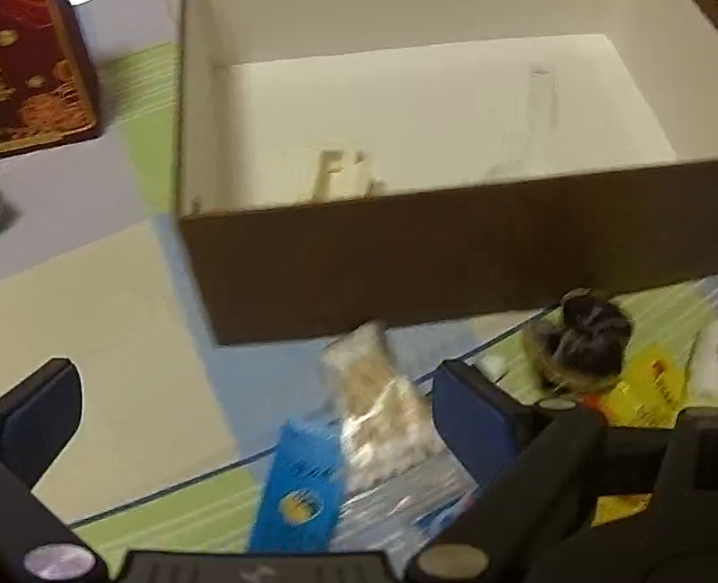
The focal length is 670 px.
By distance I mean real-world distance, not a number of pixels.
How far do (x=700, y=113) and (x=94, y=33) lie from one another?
0.492 m

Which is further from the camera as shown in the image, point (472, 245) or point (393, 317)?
point (393, 317)

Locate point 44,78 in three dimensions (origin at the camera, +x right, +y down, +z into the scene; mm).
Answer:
(-207, -139, 394)

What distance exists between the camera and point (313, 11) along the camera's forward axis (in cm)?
46.1

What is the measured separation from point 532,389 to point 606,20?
0.330 metres

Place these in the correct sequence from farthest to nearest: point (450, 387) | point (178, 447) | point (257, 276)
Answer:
point (178, 447) > point (257, 276) > point (450, 387)

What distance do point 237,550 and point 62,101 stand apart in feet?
1.029

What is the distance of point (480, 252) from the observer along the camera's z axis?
1.065 ft

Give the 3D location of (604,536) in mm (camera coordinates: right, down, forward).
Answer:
(27, 27, 67)

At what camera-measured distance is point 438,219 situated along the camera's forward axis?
0.296 meters

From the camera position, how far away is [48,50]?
0.378m

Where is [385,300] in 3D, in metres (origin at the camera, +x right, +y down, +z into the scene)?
(0.014, 0.005, 0.349)

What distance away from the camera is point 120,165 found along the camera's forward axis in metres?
0.440

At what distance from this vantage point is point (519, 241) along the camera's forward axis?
322 mm

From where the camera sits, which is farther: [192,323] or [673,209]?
[192,323]

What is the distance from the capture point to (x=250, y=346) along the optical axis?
0.372 m

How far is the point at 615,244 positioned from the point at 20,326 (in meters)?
0.346

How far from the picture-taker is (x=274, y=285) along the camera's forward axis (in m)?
0.321

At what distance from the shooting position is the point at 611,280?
0.374 metres

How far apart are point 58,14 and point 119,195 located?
0.421ft

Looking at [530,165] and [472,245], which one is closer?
[472,245]

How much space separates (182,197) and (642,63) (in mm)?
376

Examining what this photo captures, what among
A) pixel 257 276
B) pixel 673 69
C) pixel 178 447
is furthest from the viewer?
pixel 673 69
